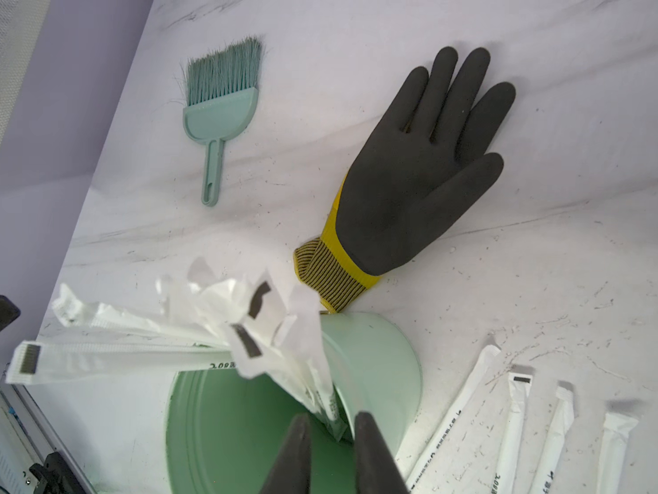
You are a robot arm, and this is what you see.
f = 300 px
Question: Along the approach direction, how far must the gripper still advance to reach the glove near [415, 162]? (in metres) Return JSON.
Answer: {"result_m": 0.198}

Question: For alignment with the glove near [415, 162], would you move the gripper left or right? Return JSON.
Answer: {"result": "right"}

